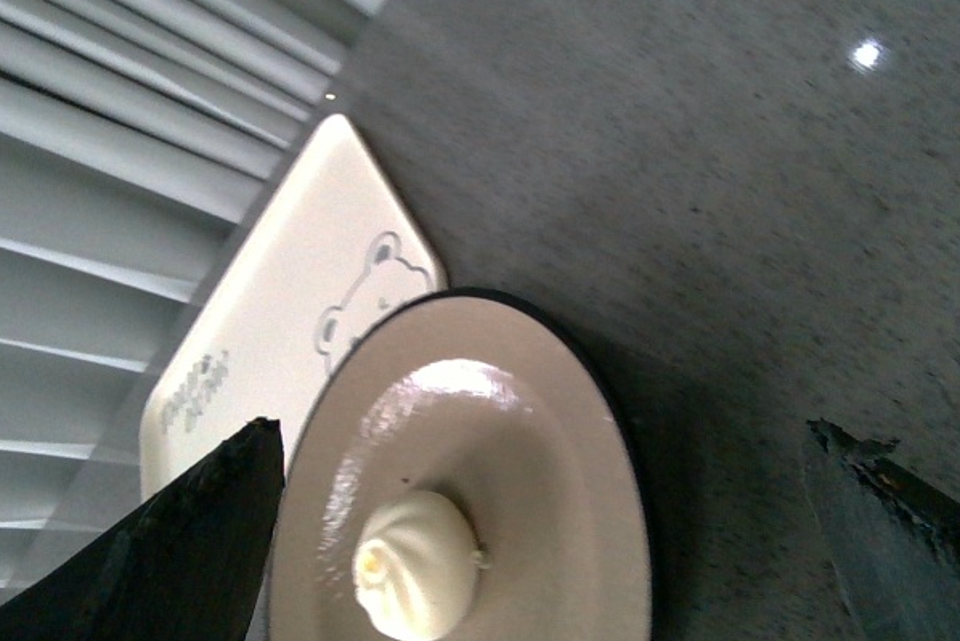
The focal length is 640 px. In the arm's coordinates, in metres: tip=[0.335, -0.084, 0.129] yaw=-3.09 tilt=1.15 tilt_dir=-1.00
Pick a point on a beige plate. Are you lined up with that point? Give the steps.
Beige plate: pixel (464, 402)
Going straight down, the gripper lands at: (844, 495)
Offset right in the image ≈ -0.131 m
Offset up in the image ≈ 0.044 m
Image right, in the arm's axes = (cos(yaw), sin(yaw)) = (cos(-3.09), sin(-3.09)) = (-0.999, -0.052)
Image up, in the arm's axes = (-sin(yaw), cos(yaw)) = (0.052, -0.999)
Move = offset right × image right + offset up × image up = -0.131 × (-0.999, -0.052) + 0.044 × (0.052, -0.999) = (0.133, -0.037) m
Target = tip + move = (0.335, -0.084) + (0.133, -0.037) = (0.468, -0.121) m
Length of the move = √(0.133² + (-0.037)²) = 0.138 m
Lined up (within 0.02 m)? 0.138 ≥ 0.02, so no
